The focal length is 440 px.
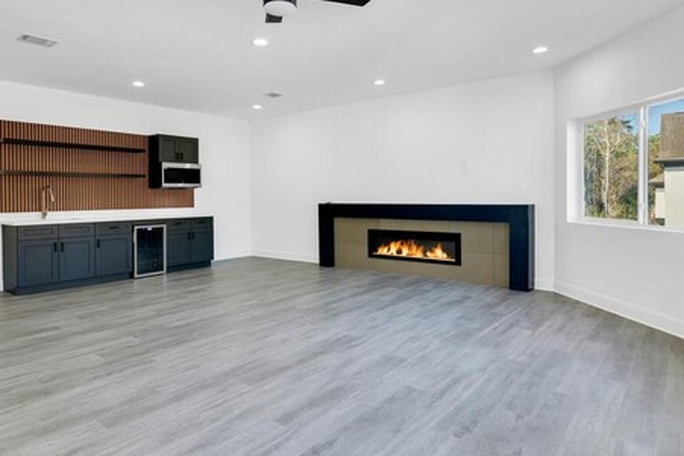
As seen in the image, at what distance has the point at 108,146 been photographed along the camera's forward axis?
672 cm

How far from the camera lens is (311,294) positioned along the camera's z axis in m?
5.59

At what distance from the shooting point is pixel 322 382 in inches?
120

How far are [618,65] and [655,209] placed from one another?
4.85 ft

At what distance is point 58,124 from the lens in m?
6.20

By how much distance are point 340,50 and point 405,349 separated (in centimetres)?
309

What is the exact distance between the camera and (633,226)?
4530 mm

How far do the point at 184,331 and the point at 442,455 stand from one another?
2701 mm

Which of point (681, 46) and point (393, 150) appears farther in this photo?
point (393, 150)

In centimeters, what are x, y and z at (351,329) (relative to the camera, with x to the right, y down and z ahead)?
(7, 93, 418)

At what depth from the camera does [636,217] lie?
4621mm

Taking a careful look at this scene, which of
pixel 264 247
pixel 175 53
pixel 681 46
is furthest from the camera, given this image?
pixel 264 247

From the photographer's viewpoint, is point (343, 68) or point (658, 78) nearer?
point (658, 78)

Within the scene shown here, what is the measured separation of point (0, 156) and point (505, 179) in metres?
6.83

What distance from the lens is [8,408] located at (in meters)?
2.65

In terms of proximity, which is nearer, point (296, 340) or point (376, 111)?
point (296, 340)

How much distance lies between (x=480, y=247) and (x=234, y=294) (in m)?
3.34

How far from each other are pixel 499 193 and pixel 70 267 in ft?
19.5

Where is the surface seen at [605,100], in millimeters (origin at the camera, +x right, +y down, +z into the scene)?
(2755, -1348, 4685)

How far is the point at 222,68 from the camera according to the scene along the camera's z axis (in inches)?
206

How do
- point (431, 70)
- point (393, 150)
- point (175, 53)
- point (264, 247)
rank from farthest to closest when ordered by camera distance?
point (264, 247) > point (393, 150) > point (431, 70) > point (175, 53)

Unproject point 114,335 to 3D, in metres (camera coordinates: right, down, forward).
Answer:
(-2.06, 0.96, 3.97)

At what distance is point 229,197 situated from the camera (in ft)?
28.7
